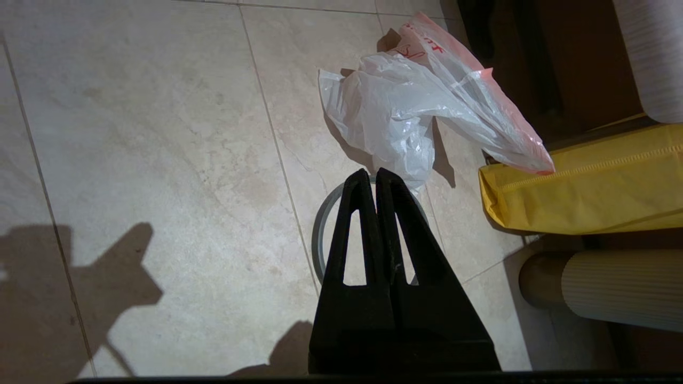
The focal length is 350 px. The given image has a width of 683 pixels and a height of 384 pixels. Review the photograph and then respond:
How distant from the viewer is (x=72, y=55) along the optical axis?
17.39 inches

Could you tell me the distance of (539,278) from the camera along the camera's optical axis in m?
0.796

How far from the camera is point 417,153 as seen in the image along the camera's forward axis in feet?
1.898

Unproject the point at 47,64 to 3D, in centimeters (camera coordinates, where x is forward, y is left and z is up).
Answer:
(42.7, 36.5, 16.7)

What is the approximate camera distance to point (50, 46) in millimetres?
431

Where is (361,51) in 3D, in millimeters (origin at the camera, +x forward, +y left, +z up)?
(692, -40, 294)

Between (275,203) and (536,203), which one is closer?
(275,203)

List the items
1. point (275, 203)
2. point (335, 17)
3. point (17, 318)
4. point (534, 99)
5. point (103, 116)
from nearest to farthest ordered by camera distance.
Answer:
1. point (17, 318)
2. point (103, 116)
3. point (275, 203)
4. point (335, 17)
5. point (534, 99)

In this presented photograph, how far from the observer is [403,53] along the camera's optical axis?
649 mm

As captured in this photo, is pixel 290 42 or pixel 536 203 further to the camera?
pixel 536 203

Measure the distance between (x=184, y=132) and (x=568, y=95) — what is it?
100.0 centimetres

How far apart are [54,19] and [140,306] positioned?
0.383 meters

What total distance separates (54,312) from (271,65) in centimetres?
45.7

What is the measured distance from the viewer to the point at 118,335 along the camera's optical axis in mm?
426

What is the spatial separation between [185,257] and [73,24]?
33.8cm

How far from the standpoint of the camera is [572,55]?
0.936 meters

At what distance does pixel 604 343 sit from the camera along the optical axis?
0.983m
